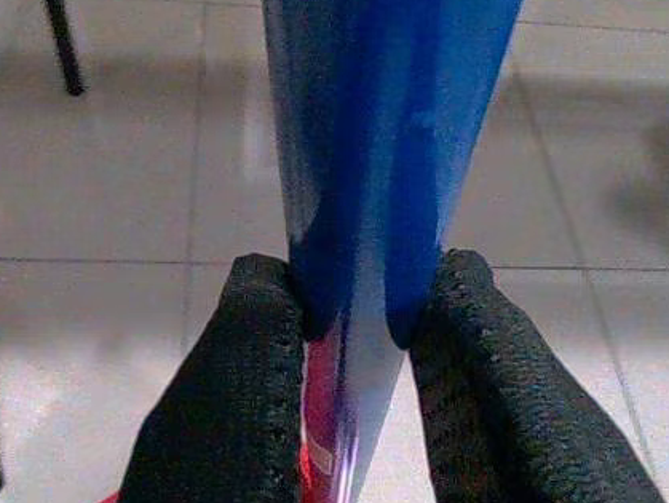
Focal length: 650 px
The depth offset of pixel [661, 411] relative to pixel [294, 101] is 71.8 cm.
The depth offset of pixel [605, 134] relative to pixel [146, 165] is 13.2 cm.
The depth offset of pixel [154, 139] relative to pixel [179, 393] is 81.7 cm.
distance from pixel [154, 139] to pixel [294, 101] is roughly 87.0 cm
Looking through the camera, pixel [147, 251] is about 79.8 cm away.
